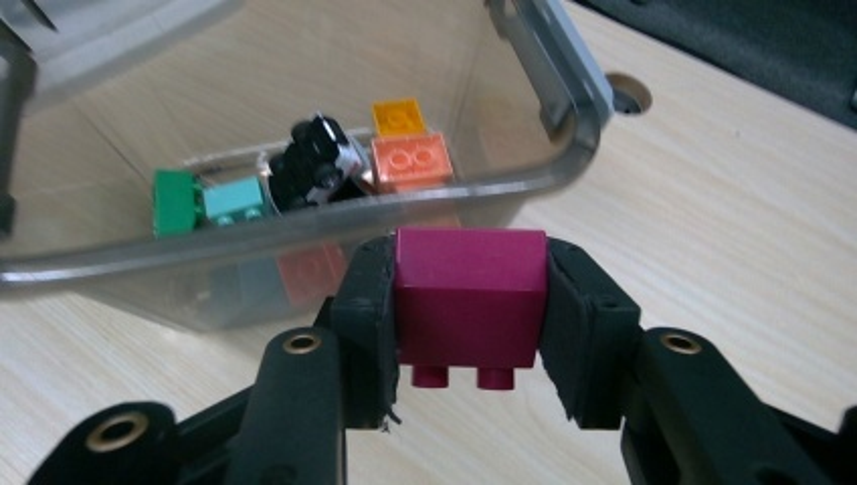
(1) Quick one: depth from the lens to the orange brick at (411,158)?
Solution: It's about 29.1 cm away.
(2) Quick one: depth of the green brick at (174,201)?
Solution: It's about 24.8 cm away.
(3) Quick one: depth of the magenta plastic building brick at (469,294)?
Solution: It's about 9.3 cm away.
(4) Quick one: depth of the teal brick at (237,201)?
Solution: It's about 25.0 cm away.
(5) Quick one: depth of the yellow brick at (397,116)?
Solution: It's about 30.4 cm away.
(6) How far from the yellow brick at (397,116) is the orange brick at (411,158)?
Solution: Approximately 3.6 cm.
